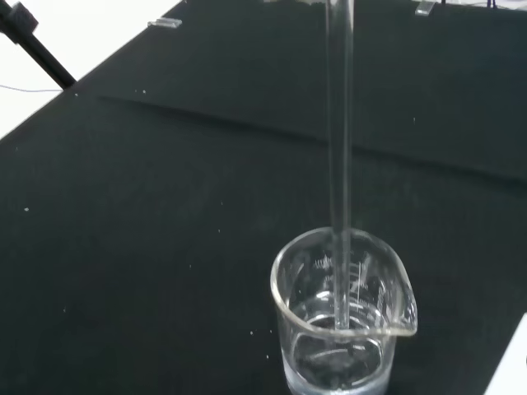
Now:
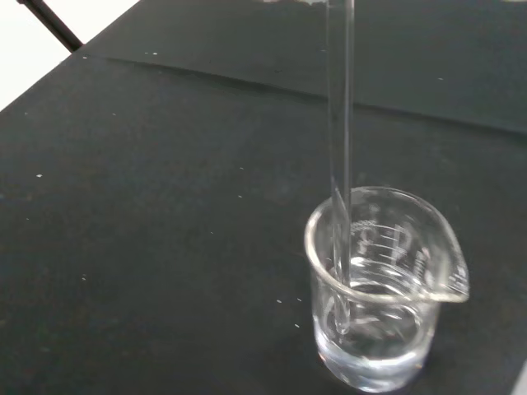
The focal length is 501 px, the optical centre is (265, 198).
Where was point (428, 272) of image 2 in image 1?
[388, 307]
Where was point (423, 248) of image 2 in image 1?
[382, 284]
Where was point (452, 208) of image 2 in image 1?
[419, 244]
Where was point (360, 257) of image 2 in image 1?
[326, 292]
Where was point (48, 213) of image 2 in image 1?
[34, 246]
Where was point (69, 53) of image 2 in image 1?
[61, 90]
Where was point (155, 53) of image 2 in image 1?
[145, 91]
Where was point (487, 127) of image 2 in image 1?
[454, 166]
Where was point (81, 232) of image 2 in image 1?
[66, 265]
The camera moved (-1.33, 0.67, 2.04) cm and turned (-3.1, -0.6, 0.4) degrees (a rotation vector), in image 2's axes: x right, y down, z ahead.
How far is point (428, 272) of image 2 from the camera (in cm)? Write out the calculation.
Same point in image 1: (388, 307)
Lens distortion: small
Corrected for the turn = (388, 307) rotated by (3.1, 0.6, -0.4) degrees = (393, 278)
Disparity in x = 393 - 428 = -35 px
Pixels from centre = 393 - 265 = 128 px
Depth = (focal length * move right - pixels from centre * move ahead) / disparity = (501 * (-1.33) - 128 * 2.04) / (-35) = (-666.33 - 261.12) / (-35) = -927.45 / (-35) = 26.5 cm
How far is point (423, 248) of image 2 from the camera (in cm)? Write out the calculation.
Same point in image 1: (382, 284)
Lens distortion: small
Corrected for the turn = (382, 284) rotated by (3.1, 0.6, -0.4) degrees = (387, 256)
Disparity in x = 387 - 423 = -36 px
Pixels from centre = 387 - 265 = 122 px
Depth = (focal length * move right - pixels from centre * move ahead) / disparity = (501 * (-1.33) - 122 * 2.04) / (-36) = (-666.33 - 248.88) / (-36) = -915.21 / (-36) = 25.4 cm
